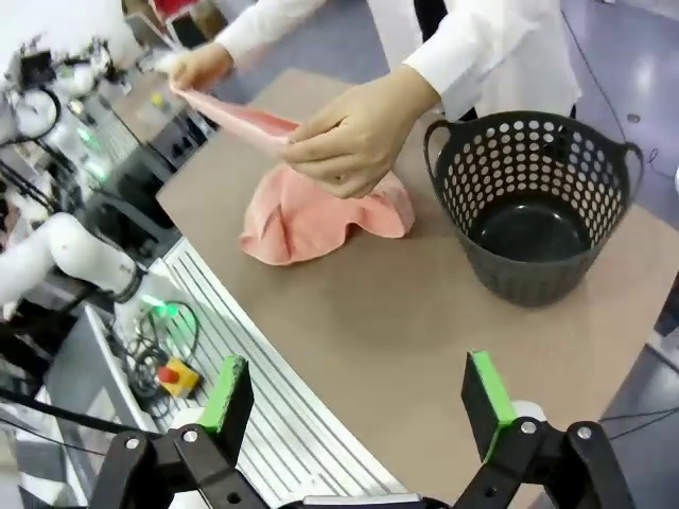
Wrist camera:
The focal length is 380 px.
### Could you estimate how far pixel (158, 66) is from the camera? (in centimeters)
Pixel (158, 66) sits about 217.5 centimeters away.

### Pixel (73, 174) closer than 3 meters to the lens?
yep

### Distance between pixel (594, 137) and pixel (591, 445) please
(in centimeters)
approx 47.4 centimeters

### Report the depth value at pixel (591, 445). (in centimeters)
Looks like 7.8 centimeters.

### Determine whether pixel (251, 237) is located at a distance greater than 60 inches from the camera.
nope

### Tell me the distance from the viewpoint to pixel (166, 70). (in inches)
Pixel (166, 70) sits about 81.1 inches away.

